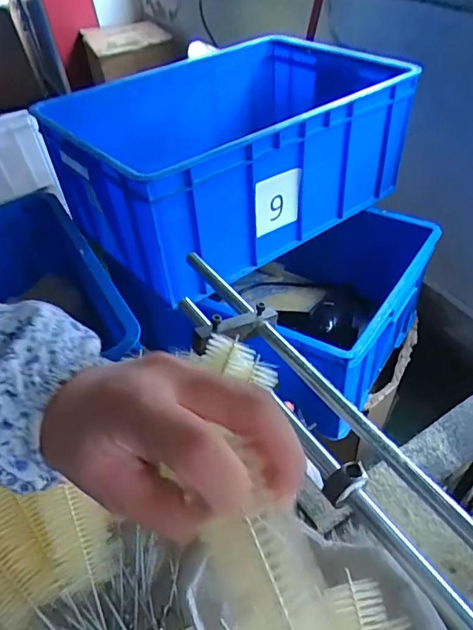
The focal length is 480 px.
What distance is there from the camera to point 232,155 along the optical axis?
2.323ft

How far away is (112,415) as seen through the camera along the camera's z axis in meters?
0.171

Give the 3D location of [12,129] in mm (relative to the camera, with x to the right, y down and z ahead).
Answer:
(-685, -567, 1479)

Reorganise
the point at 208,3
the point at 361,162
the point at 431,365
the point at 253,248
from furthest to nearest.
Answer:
the point at 208,3 > the point at 431,365 > the point at 361,162 > the point at 253,248

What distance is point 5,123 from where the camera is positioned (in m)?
1.480

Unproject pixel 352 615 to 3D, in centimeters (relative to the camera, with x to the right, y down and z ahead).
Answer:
(7.1, 18.4, 29.7)

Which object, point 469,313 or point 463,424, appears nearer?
point 463,424

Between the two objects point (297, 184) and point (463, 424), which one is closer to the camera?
point (463, 424)

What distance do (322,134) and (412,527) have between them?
0.637m

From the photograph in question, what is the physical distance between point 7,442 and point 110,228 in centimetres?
68.3

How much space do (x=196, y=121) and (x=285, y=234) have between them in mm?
458

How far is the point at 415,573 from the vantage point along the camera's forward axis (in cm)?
33.2

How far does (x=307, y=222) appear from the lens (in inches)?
36.35

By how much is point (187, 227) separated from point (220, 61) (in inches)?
23.74

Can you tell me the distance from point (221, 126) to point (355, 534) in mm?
1044

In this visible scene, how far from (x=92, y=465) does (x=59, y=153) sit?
742 mm

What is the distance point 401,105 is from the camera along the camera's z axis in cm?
93.1

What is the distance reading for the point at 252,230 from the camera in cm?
83.0

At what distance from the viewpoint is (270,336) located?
19.27 inches

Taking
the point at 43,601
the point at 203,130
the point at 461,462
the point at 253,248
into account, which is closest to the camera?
the point at 43,601

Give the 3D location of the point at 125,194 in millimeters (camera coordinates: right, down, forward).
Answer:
(-156, -170, 681)

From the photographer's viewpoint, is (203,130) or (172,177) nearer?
(172,177)

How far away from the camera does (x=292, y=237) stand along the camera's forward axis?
0.909 metres
